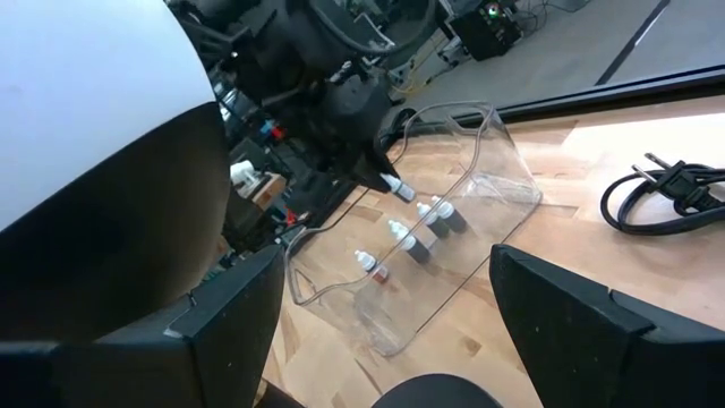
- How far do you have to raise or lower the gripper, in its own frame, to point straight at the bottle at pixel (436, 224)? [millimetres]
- Down 114 mm.
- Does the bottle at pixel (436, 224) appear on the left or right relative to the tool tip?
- Right.
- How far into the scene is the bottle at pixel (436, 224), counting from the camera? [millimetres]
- Approx. 415 mm.
